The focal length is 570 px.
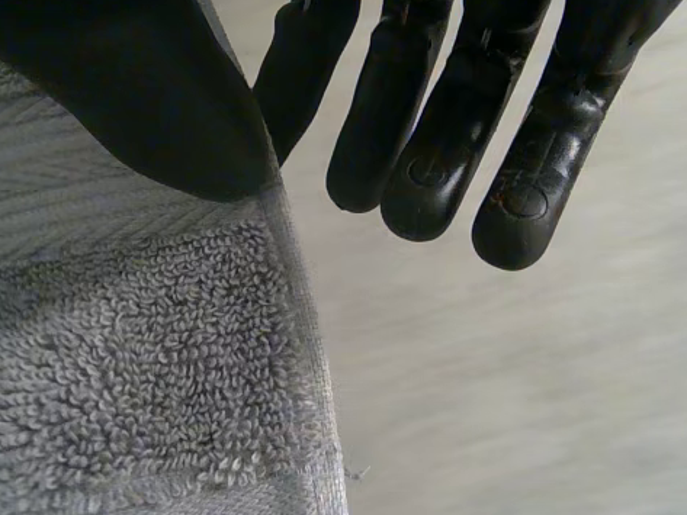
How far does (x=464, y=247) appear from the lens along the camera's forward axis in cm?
53.4

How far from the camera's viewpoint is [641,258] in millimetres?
547

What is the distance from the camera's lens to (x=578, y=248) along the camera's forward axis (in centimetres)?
54.3

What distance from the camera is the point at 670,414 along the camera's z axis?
553 mm

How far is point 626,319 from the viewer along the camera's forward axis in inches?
21.56

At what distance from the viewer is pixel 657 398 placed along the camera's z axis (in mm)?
552

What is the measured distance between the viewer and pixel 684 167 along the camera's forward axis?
0.547 metres

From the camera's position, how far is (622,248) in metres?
0.546

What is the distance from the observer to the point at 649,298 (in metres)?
0.549
